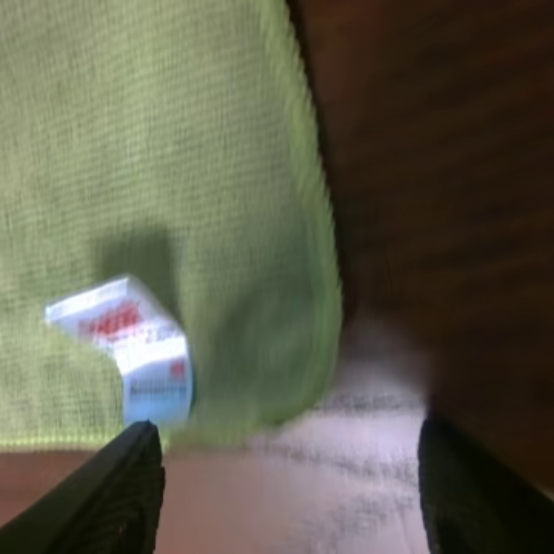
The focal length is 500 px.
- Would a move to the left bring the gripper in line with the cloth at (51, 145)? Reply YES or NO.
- YES.
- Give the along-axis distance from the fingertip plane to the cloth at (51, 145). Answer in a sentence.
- The forward distance from the fingertips along the tool axis to the cloth at (51, 145) is 3.9cm.
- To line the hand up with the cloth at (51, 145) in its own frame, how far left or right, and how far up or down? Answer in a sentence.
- Aligning the claw with the cloth at (51, 145) in the gripper's own frame takes 5.1cm to the left and 5.2cm up.
